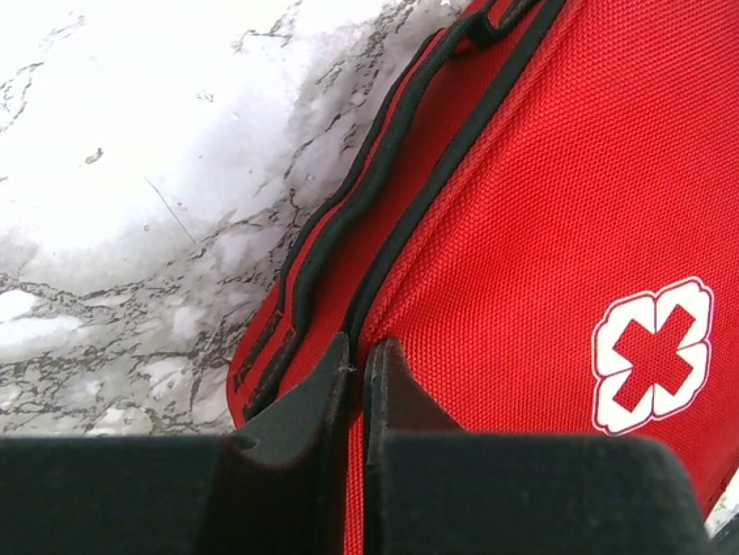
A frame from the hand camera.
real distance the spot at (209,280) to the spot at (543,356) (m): 0.135
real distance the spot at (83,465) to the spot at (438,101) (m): 0.153
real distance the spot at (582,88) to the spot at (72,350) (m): 0.203
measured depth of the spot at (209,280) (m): 0.215
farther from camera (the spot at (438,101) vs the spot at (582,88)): spot at (438,101)
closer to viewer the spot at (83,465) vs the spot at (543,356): spot at (83,465)
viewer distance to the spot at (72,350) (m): 0.202
